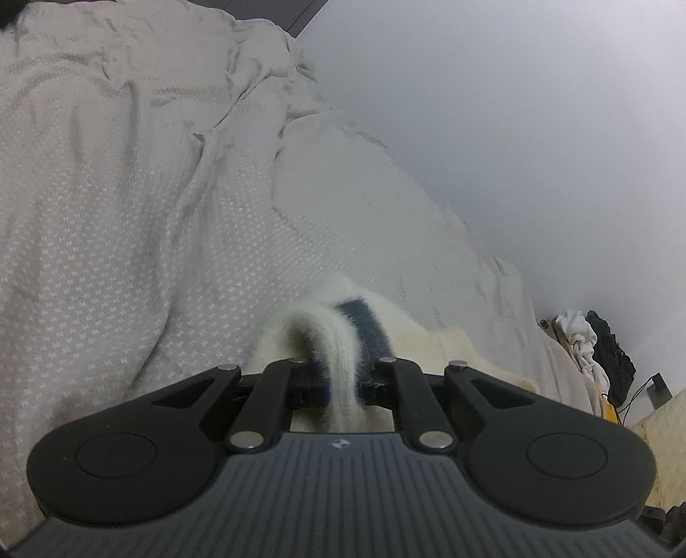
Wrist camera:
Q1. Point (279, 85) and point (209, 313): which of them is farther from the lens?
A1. point (279, 85)

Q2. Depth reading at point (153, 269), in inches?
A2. Somewhere near 6.7 inches.

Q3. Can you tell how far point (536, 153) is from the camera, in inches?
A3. Estimated at 38.6 inches.

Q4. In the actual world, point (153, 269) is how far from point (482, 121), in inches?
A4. Around 48.4 inches, point to point.

